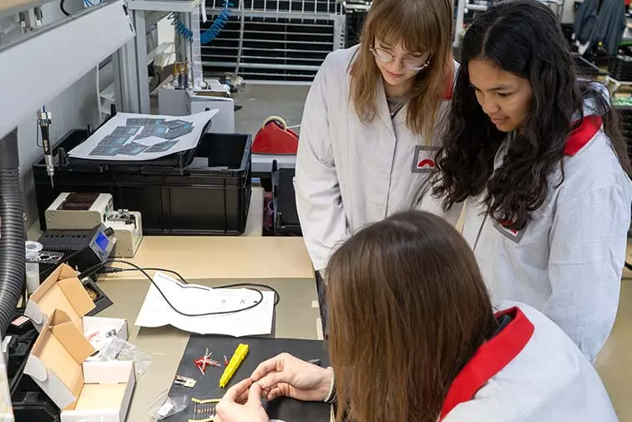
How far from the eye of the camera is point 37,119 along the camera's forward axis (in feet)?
5.75

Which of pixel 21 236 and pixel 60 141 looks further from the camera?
pixel 60 141

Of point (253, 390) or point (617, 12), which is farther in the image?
point (617, 12)

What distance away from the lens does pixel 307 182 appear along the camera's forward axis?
1.53 metres

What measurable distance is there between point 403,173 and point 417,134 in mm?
100

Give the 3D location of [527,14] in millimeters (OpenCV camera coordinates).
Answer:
(335, -311, 971)

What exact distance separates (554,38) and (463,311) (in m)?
0.51

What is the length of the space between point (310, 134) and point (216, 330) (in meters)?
0.52

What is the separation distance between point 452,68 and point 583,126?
357 millimetres

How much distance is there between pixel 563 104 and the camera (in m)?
0.98

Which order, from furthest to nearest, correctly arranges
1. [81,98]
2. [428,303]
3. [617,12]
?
[617,12], [81,98], [428,303]

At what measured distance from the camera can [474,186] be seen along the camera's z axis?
3.92 ft

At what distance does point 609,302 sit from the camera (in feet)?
3.31

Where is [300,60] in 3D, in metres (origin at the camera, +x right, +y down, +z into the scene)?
(-0.09, -0.95, 3.93)

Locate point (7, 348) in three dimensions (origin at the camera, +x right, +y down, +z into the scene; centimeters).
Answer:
(-54, 24, 109)

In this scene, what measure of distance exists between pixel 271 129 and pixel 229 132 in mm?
156

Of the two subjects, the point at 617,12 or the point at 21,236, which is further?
the point at 617,12

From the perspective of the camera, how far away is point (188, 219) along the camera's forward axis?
71.4 inches

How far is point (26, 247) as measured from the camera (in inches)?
53.8

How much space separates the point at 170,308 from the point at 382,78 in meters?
0.68

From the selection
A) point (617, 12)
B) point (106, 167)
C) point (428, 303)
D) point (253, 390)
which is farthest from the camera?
point (617, 12)

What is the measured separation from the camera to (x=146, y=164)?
174cm

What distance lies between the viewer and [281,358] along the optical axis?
1152mm
